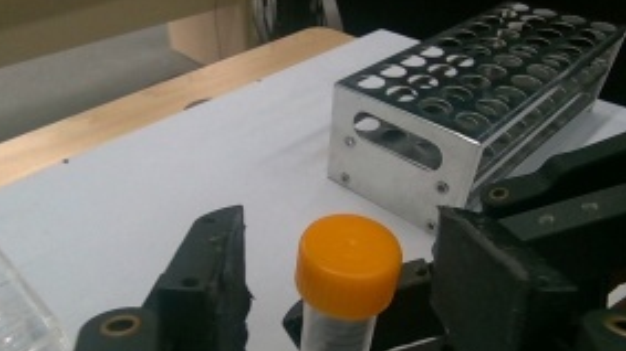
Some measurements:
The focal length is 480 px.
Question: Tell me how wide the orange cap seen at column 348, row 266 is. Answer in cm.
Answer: roughly 1.9 cm

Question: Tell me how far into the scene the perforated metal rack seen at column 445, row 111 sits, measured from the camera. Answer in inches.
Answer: It's 11.0 in away.

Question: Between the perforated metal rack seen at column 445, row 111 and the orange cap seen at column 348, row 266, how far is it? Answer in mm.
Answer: Close to 220 mm.

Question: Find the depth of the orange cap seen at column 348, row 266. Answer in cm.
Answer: It's 9.0 cm away.

